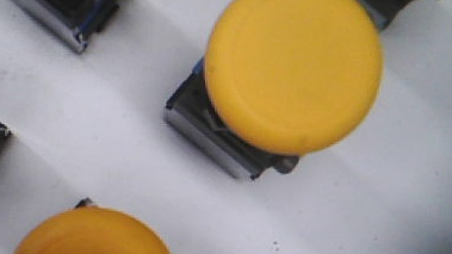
how wide would u say the smooth domed yellow-capped button at (x=292, y=59) is
[cm] Just the number. -> 3.8
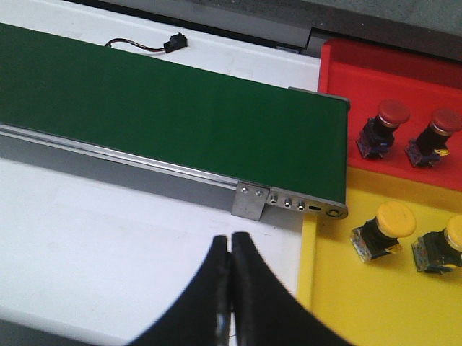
how wide would u say the red button at (x=393, y=111) is
[cm] Just the number. -> 3.6
